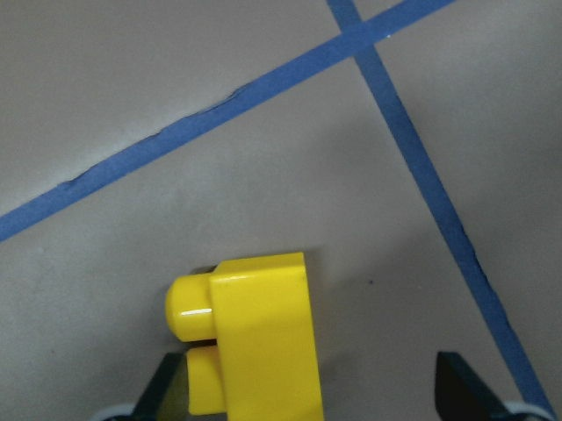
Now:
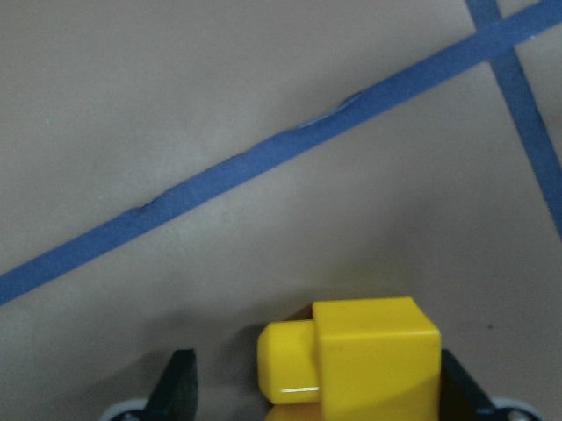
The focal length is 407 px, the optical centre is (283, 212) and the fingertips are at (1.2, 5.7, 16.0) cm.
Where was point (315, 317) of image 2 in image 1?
[215, 269]
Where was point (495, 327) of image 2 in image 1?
[375, 282]
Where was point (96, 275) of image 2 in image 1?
[36, 238]
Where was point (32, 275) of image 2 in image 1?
out of view
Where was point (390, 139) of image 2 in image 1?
[275, 122]
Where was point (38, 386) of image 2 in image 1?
out of view
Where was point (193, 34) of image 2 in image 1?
[112, 40]
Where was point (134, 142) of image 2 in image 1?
[65, 128]
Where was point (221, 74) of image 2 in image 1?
[135, 72]
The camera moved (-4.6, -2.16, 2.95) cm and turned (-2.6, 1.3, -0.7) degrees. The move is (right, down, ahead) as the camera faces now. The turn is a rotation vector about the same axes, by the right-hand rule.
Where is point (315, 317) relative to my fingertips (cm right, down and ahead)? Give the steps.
In image 1: (215, 269)
Lens distortion: small
With the camera's turn undone = (215, 269) rotated by (2.6, -1.3, 0.7) degrees = (205, 250)
Parallax in x = 205 - 315 = -110 px
Pixels from centre = 205 - 283 = -78 px
Depth = (focal length * move right - pixels from centre * move ahead) / parallax = (407 * (-4.6) - (-78) * 2.95) / (-110) = (-1872.2 - (-230.1)) / (-110) = -1642.1 / (-110) = 14.9 cm
Right of the camera = (x - centre x) * depth / focal length = (315 - 283) * 14.9 / 407 = 1.2 cm
Down from the camera = (y - centre y) * depth / focal length = (317 - 212) * 14.9 / 407 = 3.8 cm
From the fingertips = (right, down, depth) - fingertips = (1.2, 3.8, 14.9) - (1.2, 5.7, 16.0) = (0.0, -1.9, -1.1) cm
Between the fingers? no
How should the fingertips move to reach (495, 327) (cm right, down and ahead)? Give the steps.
In image 1: (375, 282)
Lens distortion: small
With the camera's turn undone = (375, 282) rotated by (2.6, -1.3, 0.7) degrees = (364, 264)
Parallax in x = 364 - 495 = -131 px
Pixels from centre = 364 - 283 = 81 px
Depth = (focal length * move right - pixels from centre * move ahead) / parallax = (407 * (-4.6) - 81 * 2.95) / (-131) = (-1872.2 - 238.95) / (-131) = -2111.15 / (-131) = 16.1 cm
Right of the camera = (x - centre x) * depth / focal length = (495 - 283) * 16.1 / 407 = 8.4 cm
Down from the camera = (y - centre y) * depth / focal length = (327 - 212) * 16.1 / 407 = 4.5 cm
From the fingertips = (right, down, depth) - fingertips = (8.4, 4.5, 16.1) - (1.2, 5.7, 16.0) = (7.2, -1.2, 0.1) cm
Between the fingers? no
